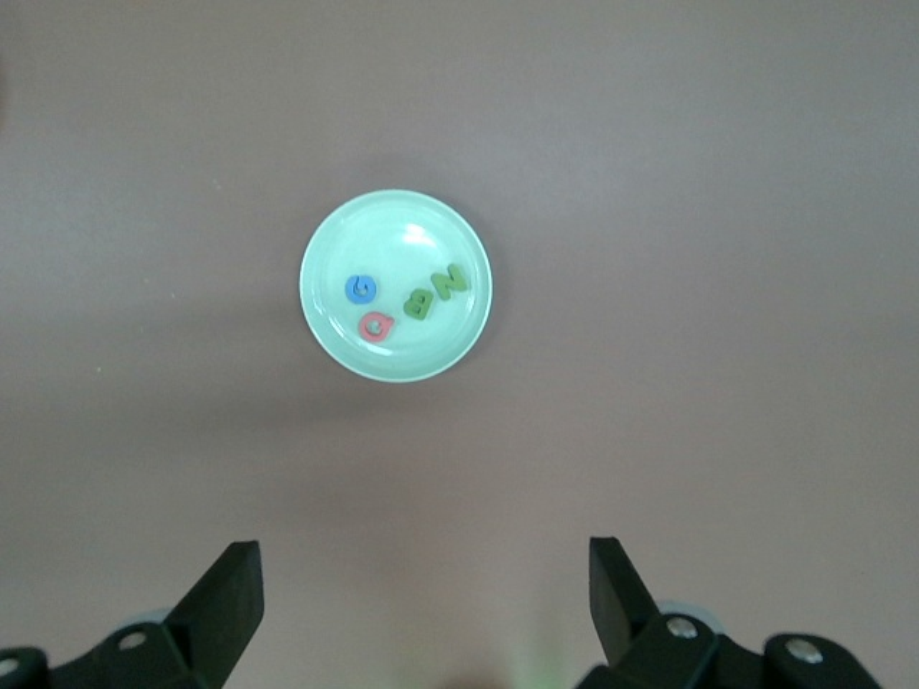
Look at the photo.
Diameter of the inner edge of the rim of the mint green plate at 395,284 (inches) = 7.4
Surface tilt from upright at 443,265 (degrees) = 85
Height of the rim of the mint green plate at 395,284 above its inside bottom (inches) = 0.8
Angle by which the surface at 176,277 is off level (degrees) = 0
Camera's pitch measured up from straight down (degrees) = 11
